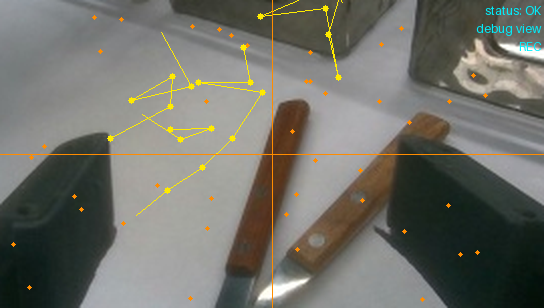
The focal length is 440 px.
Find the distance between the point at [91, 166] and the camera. 0.079 m.
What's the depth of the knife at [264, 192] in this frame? 0.192 m.
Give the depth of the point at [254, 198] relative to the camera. 0.191 m.
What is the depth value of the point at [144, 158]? 0.229 m.
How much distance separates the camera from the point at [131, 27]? 0.320 m.
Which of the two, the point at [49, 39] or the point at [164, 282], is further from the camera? The point at [49, 39].
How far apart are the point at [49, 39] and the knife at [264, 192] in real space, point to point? 0.243 m.
